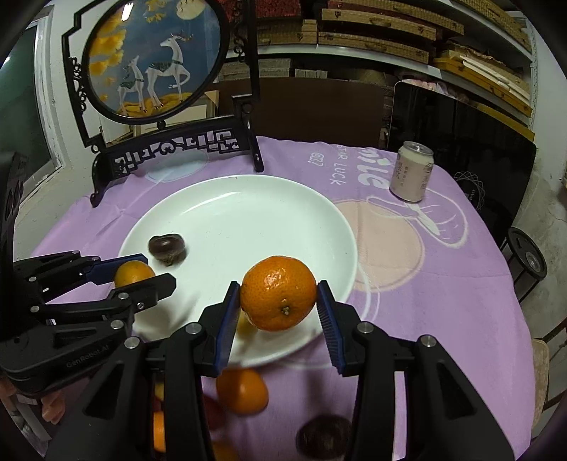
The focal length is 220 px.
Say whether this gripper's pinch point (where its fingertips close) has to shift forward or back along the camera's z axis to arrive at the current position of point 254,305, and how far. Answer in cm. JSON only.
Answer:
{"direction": "back", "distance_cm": 2.1}

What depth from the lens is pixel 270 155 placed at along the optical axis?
43.7cm

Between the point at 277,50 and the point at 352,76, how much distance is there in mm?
383

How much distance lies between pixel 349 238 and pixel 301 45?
100.9 centimetres

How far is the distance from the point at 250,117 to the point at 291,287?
1.232 feet

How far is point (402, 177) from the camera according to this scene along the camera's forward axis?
30.1 cm

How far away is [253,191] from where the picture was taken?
302 mm

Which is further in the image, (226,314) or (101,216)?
(101,216)

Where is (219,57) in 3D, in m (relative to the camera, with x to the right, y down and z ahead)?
(-0.111, -0.312, 0.289)

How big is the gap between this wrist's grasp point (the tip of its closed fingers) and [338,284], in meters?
0.074

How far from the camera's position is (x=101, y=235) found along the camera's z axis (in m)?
0.261

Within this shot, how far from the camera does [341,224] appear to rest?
0.231 m

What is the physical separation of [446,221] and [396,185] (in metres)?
0.105

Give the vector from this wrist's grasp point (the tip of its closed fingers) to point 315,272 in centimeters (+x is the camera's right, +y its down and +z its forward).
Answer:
(3.4, 0.4, 8.4)

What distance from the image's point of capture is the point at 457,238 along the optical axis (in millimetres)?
240

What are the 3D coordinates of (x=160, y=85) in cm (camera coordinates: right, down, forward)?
(-22.5, -27.4, 29.4)

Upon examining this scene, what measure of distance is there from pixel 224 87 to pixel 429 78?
1.042 metres

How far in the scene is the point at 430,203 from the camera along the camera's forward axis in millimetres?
309

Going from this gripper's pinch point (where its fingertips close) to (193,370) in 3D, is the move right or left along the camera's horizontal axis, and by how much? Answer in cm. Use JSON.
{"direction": "left", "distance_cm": 2.9}

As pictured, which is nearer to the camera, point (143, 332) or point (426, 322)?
point (143, 332)

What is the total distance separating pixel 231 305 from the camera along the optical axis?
9.8 cm

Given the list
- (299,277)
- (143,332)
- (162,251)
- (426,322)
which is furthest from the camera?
(162,251)

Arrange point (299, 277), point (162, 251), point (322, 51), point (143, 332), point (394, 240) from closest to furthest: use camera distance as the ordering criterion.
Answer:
point (299, 277)
point (143, 332)
point (162, 251)
point (394, 240)
point (322, 51)

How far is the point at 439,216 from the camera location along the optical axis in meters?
0.281

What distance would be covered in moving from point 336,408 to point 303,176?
0.345 meters

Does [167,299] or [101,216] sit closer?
[167,299]

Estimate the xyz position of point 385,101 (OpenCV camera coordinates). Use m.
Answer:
(0.480, -0.595, 0.782)
